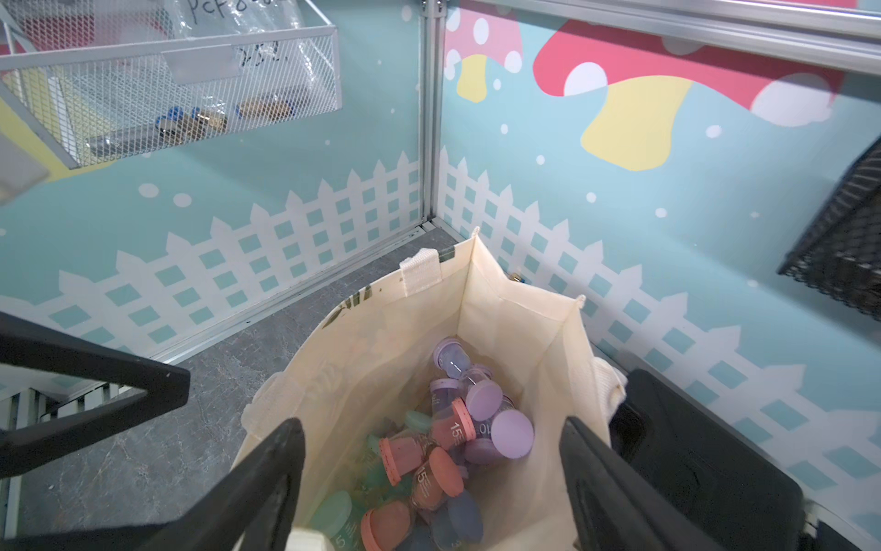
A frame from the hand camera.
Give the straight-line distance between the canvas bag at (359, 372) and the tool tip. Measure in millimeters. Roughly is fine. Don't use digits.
two hundred twenty-three millimetres
